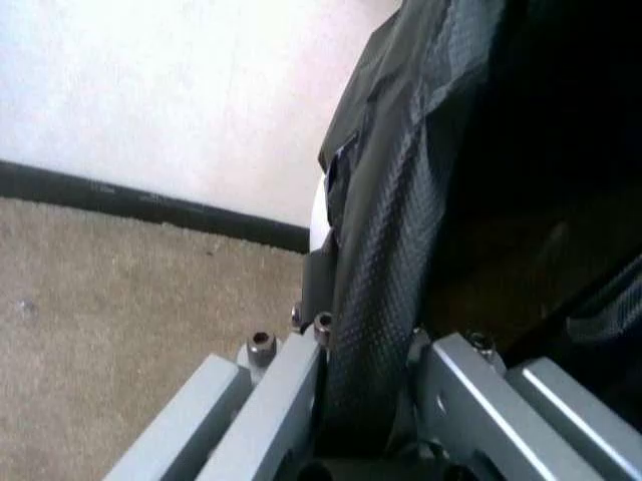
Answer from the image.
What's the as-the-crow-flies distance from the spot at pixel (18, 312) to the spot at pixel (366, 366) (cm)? 53.0
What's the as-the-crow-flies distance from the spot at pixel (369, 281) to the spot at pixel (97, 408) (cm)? 46.6
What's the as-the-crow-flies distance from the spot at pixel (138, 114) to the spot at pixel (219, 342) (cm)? 26.3
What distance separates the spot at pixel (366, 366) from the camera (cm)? 7.6
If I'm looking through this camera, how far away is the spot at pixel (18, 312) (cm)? 41.7
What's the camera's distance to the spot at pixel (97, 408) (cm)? 40.5
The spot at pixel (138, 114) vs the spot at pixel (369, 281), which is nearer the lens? spot at pixel (369, 281)
